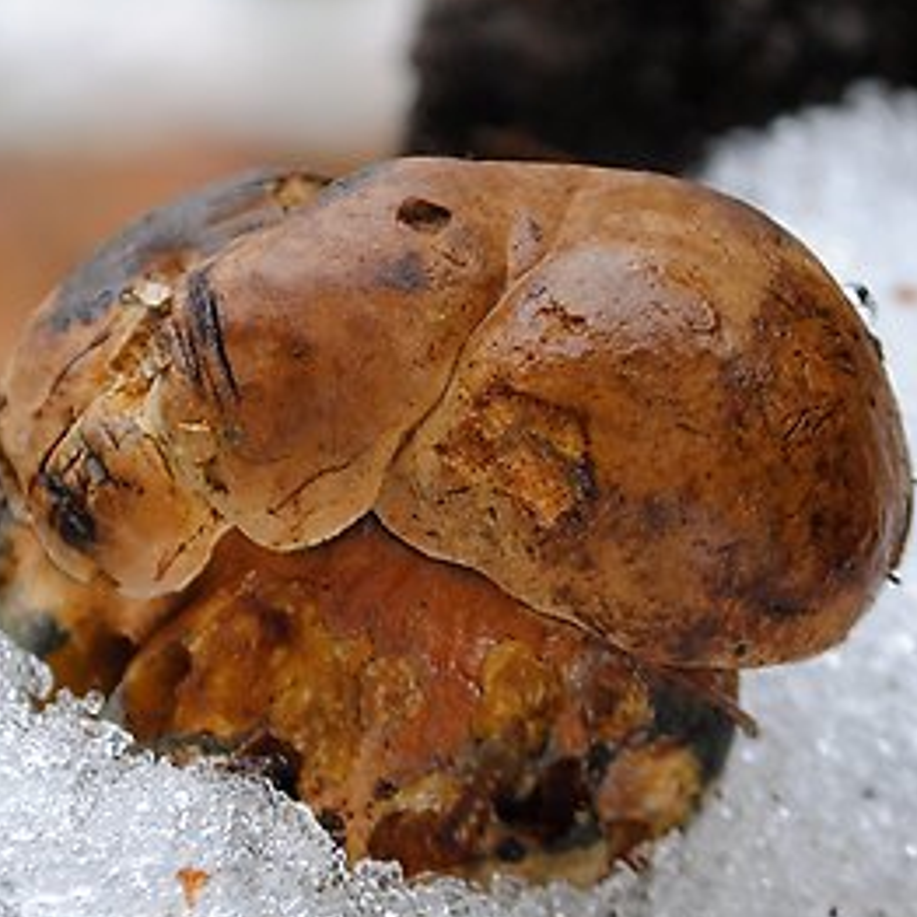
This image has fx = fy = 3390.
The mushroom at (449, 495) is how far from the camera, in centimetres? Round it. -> roughly 26 cm
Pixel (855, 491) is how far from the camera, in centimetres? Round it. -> roughly 26 cm
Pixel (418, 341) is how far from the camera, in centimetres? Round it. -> roughly 25 cm
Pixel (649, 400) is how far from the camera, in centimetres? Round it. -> roughly 25 cm
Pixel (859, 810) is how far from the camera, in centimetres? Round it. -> roughly 30 cm
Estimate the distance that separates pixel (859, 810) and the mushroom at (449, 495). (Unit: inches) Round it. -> roughly 3 in
